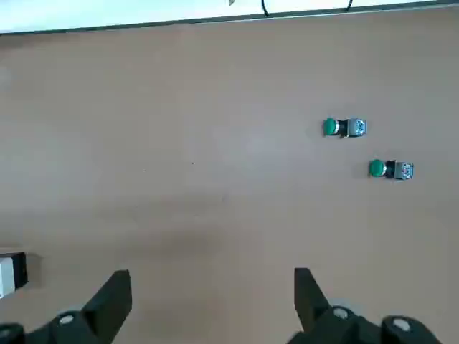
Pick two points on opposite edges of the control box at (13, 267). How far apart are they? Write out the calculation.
True span ≈ 7.7 cm
Edges: (13, 253), (13, 292)
Apparent span = 292 − 253 = 39 px
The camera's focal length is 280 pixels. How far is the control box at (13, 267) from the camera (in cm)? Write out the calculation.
Depth = focal length × true span / apparent span = 280 × 7.7 / 39 = 55.3 cm
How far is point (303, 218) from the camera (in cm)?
60.2
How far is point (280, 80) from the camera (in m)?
0.60
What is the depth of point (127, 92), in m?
0.59
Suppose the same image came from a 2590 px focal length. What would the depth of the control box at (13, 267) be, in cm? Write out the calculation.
Depth = focal length × true span / apparent span = 2590 × 7.7 / 39 = 511.4 cm
